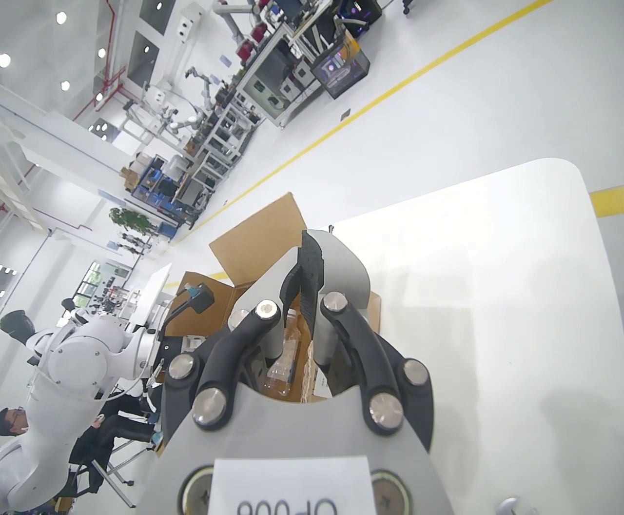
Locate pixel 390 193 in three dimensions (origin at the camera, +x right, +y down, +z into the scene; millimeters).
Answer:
(509, -322, 1397)

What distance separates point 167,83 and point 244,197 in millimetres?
4323

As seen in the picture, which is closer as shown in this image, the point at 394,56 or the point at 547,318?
the point at 547,318

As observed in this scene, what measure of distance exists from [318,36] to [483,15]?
1542 millimetres

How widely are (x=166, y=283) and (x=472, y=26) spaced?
5.051m

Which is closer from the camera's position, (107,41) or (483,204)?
(483,204)

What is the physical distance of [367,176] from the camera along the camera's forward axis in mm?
1617

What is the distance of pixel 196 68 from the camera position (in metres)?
4.964

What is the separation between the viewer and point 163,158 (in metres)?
4.991

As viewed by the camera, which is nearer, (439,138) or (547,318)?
(547,318)

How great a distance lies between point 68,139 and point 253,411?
6731 millimetres

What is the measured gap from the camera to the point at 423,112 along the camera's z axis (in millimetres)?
1501

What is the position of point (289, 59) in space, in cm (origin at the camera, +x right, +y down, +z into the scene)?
(-20.5, -242.9, 293.2)

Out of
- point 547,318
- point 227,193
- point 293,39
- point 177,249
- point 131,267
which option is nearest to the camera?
point 547,318

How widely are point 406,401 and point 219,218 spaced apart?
4084mm

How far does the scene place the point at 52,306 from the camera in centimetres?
491.9

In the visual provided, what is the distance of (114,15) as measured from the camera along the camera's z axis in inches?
169.23

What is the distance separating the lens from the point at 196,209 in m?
5.031

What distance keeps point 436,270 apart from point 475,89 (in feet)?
4.955

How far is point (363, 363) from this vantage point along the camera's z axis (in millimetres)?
68

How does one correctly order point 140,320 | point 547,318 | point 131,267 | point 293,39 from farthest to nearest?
1. point 131,267
2. point 293,39
3. point 140,320
4. point 547,318

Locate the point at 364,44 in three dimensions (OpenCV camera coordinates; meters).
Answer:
(0.756, -2.571, 2.827)

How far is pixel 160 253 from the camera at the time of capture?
5531 mm
